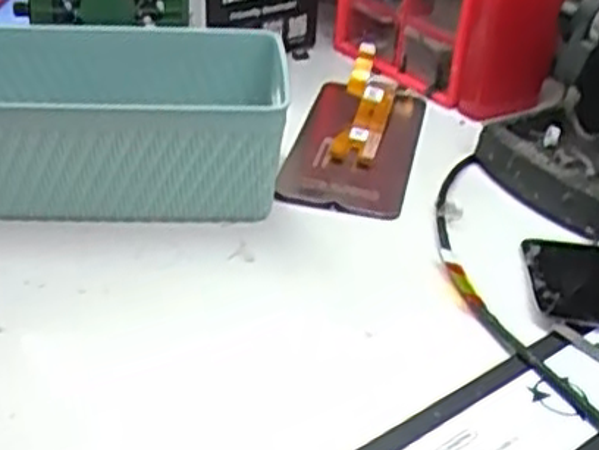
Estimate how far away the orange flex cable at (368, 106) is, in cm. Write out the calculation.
Edges: (371, 43), (339, 161)
True span ≈ 7.7 cm
Span in pixels = √((371 − 339)² + (161 − 43)²) = 122 px
Focal length ≈ 870 px
Depth = focal length × true span / span in pixels = 870 × 7.7 / 122 = 54.9 cm
